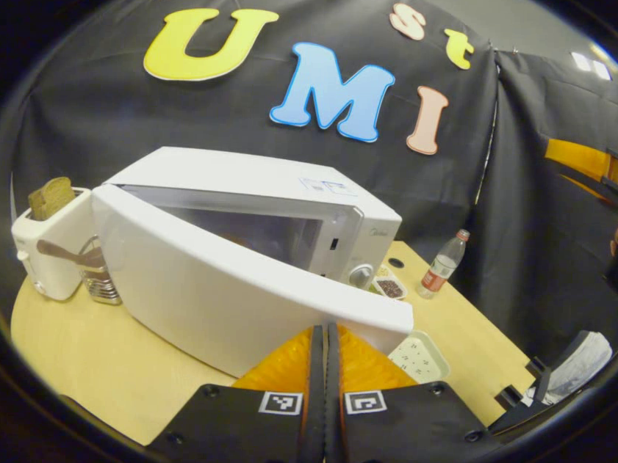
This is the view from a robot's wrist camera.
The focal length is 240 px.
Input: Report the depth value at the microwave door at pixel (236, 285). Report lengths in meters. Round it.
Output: 0.15 meters
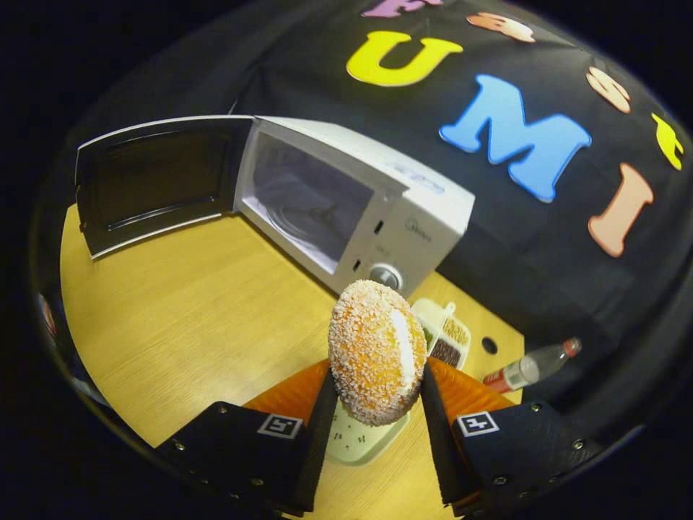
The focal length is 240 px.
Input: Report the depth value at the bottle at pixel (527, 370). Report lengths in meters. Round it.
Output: 0.23 meters
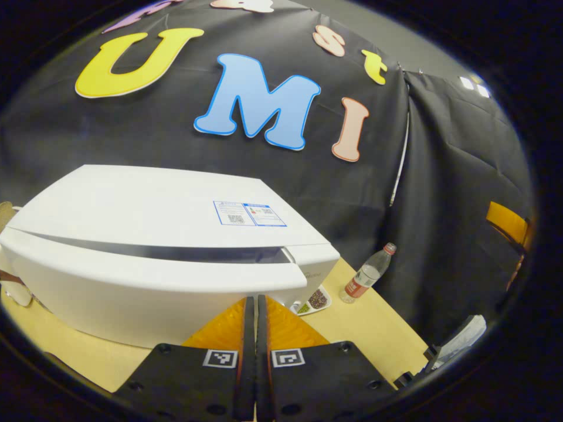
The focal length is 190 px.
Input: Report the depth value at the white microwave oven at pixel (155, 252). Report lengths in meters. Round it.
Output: 0.14 meters
